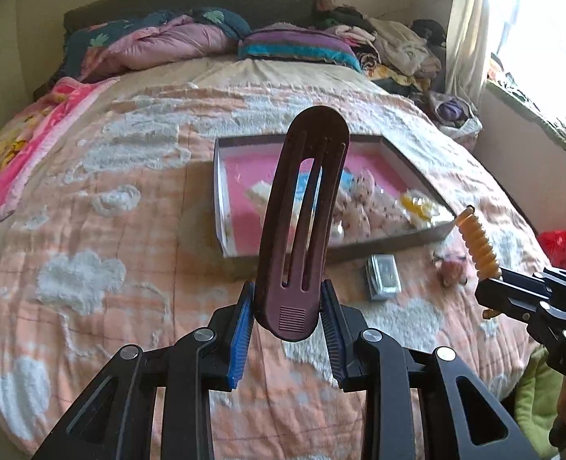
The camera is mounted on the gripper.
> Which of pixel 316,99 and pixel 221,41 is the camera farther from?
pixel 221,41
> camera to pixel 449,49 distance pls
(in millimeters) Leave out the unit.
1151
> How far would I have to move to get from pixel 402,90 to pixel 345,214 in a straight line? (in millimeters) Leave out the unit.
1725
